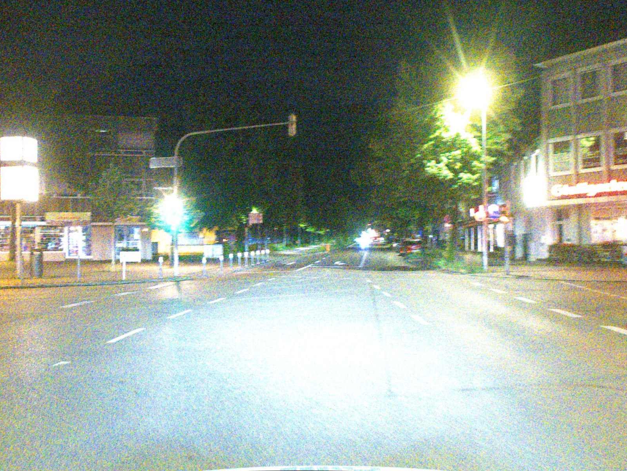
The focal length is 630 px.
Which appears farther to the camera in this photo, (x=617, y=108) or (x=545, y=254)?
(x=545, y=254)

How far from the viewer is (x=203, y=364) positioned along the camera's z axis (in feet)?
25.6

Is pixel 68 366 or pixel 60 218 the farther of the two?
pixel 60 218

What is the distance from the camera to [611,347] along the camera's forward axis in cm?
945

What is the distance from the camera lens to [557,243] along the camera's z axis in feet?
111

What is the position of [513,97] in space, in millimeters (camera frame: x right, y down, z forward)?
(10288, -6788, 32819)

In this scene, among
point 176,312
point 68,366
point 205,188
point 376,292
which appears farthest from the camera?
point 205,188

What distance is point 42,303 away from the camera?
16500 millimetres

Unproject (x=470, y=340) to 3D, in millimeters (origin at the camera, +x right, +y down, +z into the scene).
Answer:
(2451, 1565, 9933)

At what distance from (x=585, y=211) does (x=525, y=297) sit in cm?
1881

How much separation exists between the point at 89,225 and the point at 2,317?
1335 inches

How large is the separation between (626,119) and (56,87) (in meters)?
31.2

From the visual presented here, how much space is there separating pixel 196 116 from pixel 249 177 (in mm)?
8677

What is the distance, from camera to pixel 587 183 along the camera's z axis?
103 feet

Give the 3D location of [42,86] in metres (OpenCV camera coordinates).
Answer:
(-16.18, -8.47, 37.30)

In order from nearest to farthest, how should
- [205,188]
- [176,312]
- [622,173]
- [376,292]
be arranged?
[176,312] → [376,292] → [622,173] → [205,188]

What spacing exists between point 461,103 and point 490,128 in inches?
79.5

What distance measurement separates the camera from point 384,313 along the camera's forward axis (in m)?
13.8

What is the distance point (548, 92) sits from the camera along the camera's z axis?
109 ft

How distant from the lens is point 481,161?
3238 centimetres

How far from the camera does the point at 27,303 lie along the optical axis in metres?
16.4

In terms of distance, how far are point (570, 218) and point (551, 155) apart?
12.7ft

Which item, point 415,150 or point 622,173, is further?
point 415,150
